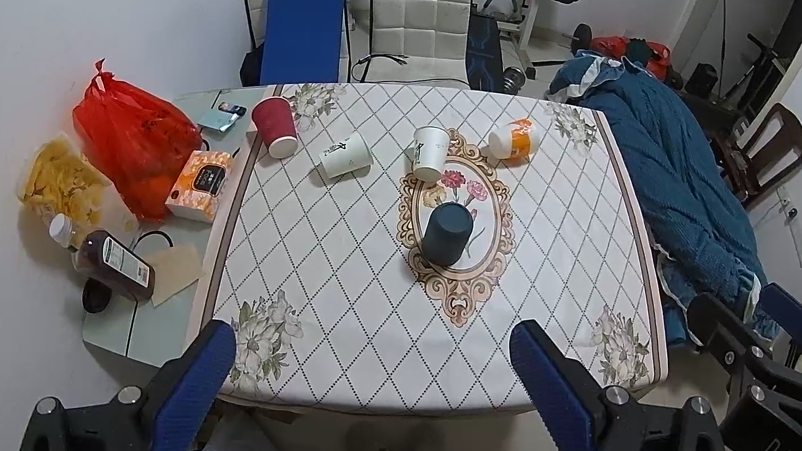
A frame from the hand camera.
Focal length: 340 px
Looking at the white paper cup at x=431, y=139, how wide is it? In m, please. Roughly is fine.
0.06
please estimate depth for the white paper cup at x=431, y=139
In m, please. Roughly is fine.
0.61
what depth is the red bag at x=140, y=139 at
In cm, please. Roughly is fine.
54
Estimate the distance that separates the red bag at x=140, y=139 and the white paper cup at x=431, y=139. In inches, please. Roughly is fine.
22
